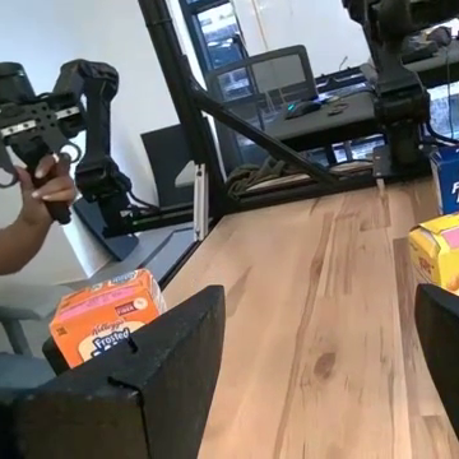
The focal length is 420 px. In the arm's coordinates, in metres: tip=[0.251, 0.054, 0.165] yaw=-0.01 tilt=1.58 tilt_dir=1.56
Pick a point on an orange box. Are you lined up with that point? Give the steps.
Orange box: pixel (103, 311)
Going straight down, the gripper lands: below the image
Gap right in the image ≈ -0.162 m
Gap up in the image ≈ 0.161 m
Image right, in the arm's axes = (cos(yaw), sin(yaw)) = (cos(-0.01), sin(-0.01)) = (1.000, -0.010)
Image up, in the arm's axes = (-sin(yaw), cos(yaw)) = (0.010, 1.000)
Move = gap right × image right + gap up × image up = -0.162 × (1.000, -0.010) + 0.161 × (0.010, 1.000) = (-0.160, 0.163) m
New position = tip + move = (0.251, 0.054) + (-0.160, 0.163) = (0.091, 0.217) m
Distance to move = √((-0.160)² + 0.163²) = 0.228 m
Lined up (within 0.02 m)? 0.228 ≥ 0.02, so no
